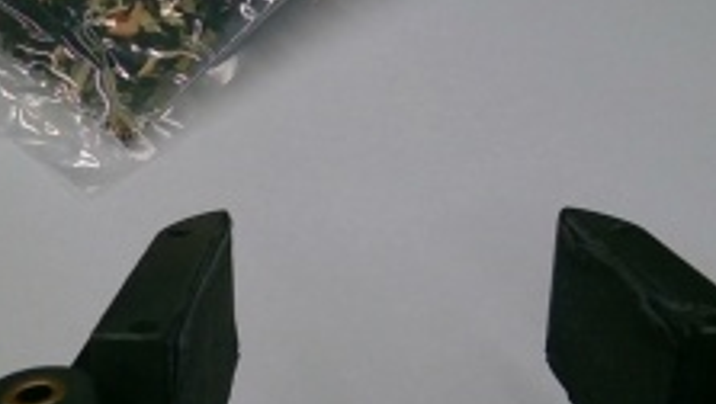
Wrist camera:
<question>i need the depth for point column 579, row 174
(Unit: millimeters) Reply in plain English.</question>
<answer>The depth is 278 millimetres.</answer>
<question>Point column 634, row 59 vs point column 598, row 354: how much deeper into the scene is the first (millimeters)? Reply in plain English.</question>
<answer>Looks like 252 millimetres.</answer>
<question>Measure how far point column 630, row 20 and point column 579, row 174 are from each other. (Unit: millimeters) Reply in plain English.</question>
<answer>Around 128 millimetres, point to point.</answer>
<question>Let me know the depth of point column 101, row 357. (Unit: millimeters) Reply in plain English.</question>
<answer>The depth is 69 millimetres.</answer>
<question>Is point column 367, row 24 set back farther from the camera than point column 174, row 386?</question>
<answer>yep</answer>
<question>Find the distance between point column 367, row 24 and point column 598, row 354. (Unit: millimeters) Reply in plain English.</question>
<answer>The distance is about 287 millimetres.</answer>
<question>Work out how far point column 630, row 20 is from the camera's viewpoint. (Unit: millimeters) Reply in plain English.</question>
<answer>Maybe 362 millimetres.</answer>
